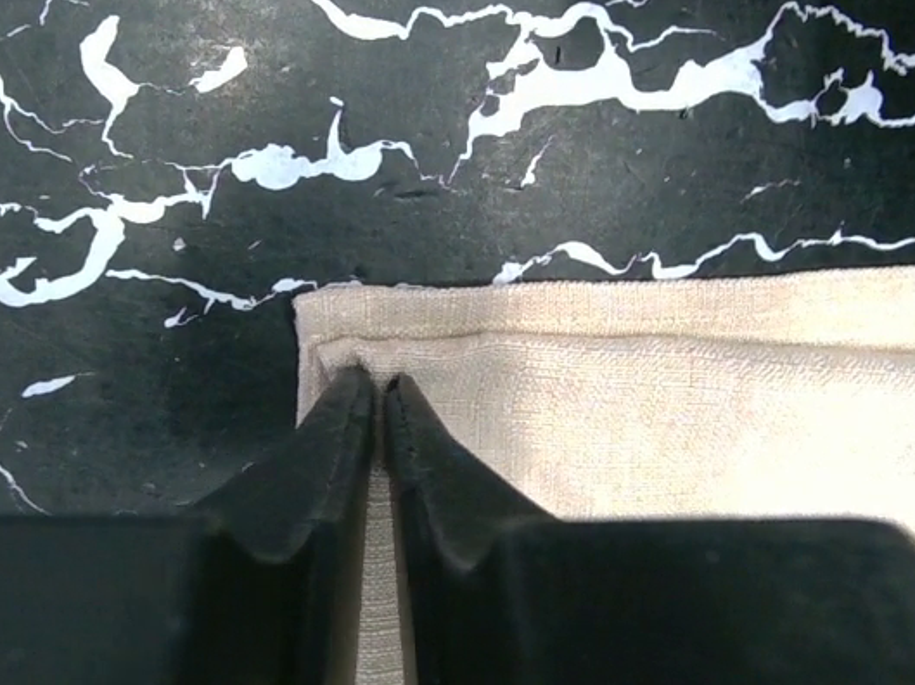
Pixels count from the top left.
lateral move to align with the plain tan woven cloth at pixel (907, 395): right: 11.3 cm
